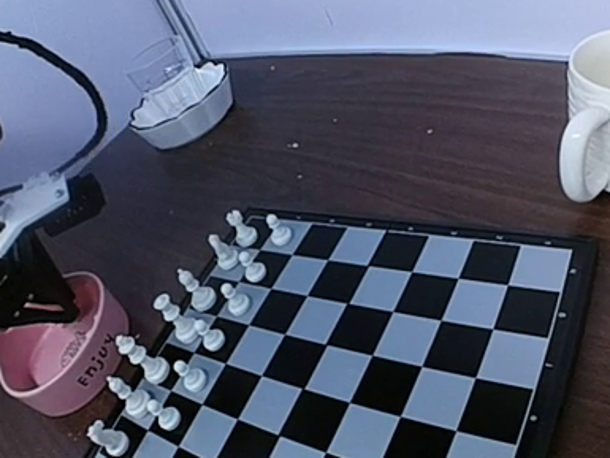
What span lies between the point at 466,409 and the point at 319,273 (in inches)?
5.79

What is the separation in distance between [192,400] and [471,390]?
17.8 centimetres

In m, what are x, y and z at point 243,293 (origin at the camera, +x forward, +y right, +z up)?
(0.385, -0.045, -0.046)

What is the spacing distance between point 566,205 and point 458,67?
0.240 m

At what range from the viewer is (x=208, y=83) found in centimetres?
66.3

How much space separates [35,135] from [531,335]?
0.710 m

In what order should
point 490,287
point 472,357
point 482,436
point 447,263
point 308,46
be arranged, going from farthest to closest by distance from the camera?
point 308,46, point 447,263, point 490,287, point 472,357, point 482,436

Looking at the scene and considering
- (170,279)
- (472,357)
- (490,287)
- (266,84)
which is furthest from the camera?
(266,84)

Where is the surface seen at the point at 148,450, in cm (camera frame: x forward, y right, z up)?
(31.9, -10.5, -14.1)

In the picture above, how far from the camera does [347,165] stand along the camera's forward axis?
473 mm

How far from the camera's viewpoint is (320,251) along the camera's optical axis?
382 millimetres

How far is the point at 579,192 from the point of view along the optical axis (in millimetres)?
306

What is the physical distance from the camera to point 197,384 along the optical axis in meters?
0.336

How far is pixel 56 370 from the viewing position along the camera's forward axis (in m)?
0.425

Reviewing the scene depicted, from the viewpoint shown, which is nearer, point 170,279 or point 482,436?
point 482,436

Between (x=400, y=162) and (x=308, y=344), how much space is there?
7.48 inches

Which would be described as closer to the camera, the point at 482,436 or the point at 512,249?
the point at 482,436

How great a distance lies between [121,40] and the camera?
79.3 centimetres

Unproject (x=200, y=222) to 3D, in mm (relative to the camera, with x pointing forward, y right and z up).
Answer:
(504, -99, 6)

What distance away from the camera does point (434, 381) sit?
27.4cm

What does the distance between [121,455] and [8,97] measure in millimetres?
565

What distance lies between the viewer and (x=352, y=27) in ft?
2.134

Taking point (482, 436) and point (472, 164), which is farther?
point (472, 164)
